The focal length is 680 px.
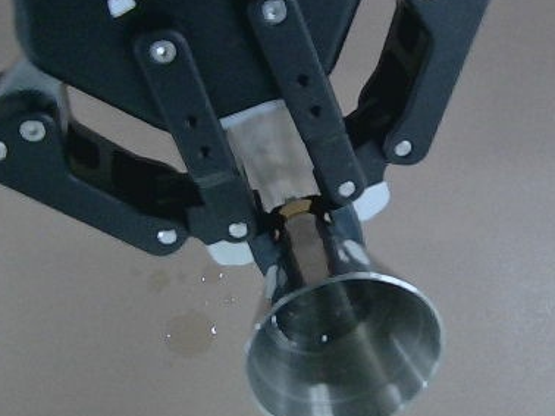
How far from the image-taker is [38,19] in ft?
0.499

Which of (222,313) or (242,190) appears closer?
(242,190)

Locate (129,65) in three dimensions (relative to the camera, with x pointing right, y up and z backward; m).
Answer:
(-0.034, 0.033, -0.162)

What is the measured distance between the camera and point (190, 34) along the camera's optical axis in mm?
160

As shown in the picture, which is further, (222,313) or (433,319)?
(222,313)

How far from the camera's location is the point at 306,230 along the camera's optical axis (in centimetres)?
19.2

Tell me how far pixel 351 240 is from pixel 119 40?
0.081 m

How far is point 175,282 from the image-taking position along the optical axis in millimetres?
409

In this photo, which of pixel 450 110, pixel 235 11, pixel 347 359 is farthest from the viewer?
pixel 450 110

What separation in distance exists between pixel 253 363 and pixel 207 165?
5.2 cm

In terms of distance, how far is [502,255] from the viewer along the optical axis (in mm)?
427

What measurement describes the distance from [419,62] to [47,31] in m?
0.090

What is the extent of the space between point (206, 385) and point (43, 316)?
0.103 metres

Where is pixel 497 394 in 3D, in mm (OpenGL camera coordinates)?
(146, -125, -440)

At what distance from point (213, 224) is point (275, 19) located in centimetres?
6.4

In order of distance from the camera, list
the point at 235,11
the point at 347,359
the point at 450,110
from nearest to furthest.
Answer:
the point at 235,11 < the point at 347,359 < the point at 450,110

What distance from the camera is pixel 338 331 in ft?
0.622

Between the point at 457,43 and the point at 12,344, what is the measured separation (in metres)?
0.329

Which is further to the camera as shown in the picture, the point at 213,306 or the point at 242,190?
the point at 213,306

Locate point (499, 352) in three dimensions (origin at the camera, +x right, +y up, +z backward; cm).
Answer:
(14.7, -9.5, -43.6)

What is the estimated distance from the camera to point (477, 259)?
16.77 inches

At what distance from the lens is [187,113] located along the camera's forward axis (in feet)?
0.547

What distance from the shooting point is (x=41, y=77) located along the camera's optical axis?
16.8 cm
